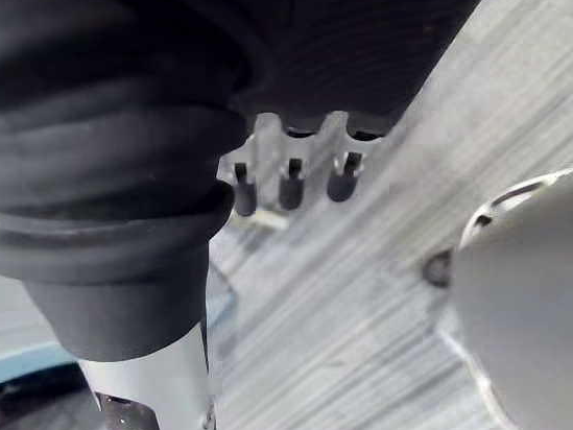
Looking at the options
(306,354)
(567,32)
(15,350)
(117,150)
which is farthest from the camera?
(306,354)

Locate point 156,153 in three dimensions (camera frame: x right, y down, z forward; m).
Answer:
(-0.020, -0.009, 0.048)

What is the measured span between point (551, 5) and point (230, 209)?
697 mm

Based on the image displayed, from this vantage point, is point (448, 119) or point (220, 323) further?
point (220, 323)

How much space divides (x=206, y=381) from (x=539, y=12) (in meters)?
0.710

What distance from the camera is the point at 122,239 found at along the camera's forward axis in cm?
5.4

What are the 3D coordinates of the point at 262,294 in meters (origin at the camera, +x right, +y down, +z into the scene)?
(-0.056, 0.186, 0.719)

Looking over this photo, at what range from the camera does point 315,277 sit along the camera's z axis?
66.8cm

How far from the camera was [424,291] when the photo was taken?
587 millimetres

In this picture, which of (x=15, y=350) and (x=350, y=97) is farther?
(x=15, y=350)

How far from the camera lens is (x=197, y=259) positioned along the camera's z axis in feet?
0.224

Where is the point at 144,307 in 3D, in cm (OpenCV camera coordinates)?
(-2.9, 1.9, 6.2)

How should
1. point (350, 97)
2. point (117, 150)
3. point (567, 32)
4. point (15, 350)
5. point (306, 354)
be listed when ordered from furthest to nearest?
point (306, 354), point (567, 32), point (15, 350), point (350, 97), point (117, 150)

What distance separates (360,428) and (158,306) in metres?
0.737

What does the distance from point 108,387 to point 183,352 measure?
0.018 meters

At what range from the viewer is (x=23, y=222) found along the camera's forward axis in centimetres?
4.9

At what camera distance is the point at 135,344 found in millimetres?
65

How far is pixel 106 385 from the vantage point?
69mm

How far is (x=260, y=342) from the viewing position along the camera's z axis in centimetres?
72.4

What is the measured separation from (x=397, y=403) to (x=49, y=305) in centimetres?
70.6

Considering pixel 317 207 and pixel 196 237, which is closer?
pixel 196 237

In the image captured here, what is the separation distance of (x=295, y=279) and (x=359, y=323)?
16.1 cm

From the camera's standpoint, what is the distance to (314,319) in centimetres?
67.0
